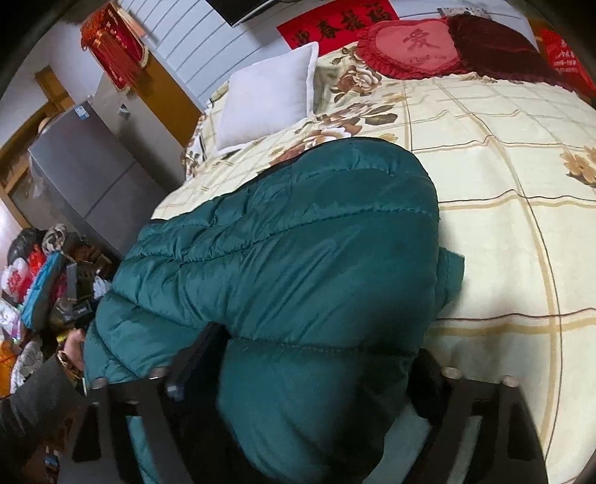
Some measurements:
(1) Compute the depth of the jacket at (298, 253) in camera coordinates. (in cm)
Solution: 9 cm
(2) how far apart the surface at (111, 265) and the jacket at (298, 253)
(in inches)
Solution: 58 in
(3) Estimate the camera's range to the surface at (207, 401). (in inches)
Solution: 3 in
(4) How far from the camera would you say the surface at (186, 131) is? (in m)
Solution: 1.18 m
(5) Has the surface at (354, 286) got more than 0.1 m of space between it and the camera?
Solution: no
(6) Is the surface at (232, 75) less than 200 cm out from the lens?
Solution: yes
